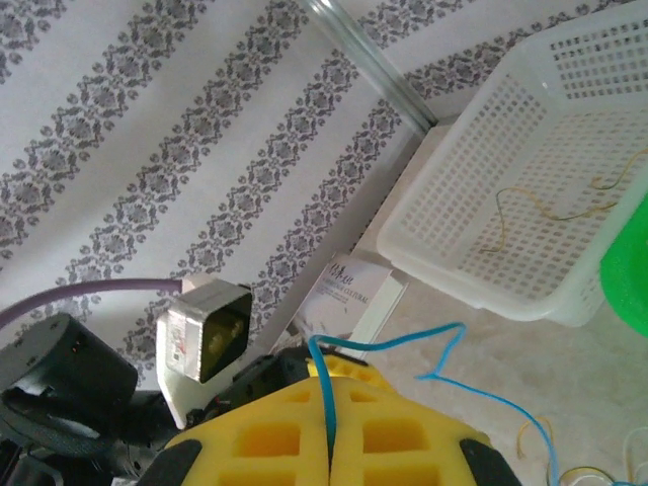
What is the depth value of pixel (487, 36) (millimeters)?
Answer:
Looks like 582mm.
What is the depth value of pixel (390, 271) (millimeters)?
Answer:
Looks like 559mm.
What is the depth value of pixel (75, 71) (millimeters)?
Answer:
Looks like 572mm.
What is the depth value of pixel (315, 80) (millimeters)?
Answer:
Looks like 735mm.
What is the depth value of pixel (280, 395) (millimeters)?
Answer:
Looks like 80mm.
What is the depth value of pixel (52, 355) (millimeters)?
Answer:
Looks like 208mm.
